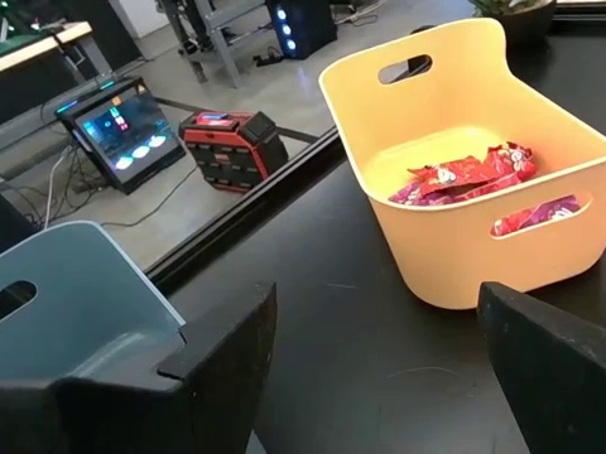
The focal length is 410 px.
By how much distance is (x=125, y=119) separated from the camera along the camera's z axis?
247.9 centimetres

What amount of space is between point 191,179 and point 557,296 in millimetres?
2327

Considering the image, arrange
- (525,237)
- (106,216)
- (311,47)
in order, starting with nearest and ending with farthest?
(525,237) → (106,216) → (311,47)

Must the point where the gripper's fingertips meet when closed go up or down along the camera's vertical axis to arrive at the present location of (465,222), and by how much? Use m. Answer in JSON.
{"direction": "up", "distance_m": 0.023}

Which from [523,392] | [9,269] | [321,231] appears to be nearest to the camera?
[523,392]

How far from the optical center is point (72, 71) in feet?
8.51

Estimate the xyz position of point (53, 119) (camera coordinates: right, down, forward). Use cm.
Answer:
(-139.7, -60.7, 243.4)

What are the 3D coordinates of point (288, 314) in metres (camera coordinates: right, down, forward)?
(-0.012, 0.076, 0.354)

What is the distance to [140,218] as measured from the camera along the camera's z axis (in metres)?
2.28

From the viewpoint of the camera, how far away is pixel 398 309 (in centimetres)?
31.9

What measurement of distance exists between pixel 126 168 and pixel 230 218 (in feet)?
7.64

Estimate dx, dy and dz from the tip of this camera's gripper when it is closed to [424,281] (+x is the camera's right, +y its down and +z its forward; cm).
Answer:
(6.3, 1.7, 16.5)

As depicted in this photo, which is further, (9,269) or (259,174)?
(259,174)

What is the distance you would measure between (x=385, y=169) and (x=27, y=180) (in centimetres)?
296.4

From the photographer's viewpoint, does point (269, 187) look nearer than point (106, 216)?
Yes

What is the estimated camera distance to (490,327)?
0.311 feet

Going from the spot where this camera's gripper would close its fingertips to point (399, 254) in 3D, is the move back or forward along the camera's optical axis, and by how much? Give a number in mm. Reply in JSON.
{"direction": "forward", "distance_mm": 162}

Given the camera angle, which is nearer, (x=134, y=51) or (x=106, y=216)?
(x=106, y=216)

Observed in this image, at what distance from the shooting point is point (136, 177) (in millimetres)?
2600

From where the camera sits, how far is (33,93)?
2.71 metres

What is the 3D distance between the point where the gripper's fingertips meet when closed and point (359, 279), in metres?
0.25

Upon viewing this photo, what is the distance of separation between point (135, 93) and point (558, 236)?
262.1cm

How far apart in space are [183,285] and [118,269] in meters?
0.11

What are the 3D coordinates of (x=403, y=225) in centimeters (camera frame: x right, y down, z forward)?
(5.8, -0.1, 23.1)

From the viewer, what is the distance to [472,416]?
241 mm

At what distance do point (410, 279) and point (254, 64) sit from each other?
3624 mm

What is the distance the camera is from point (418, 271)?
267 millimetres
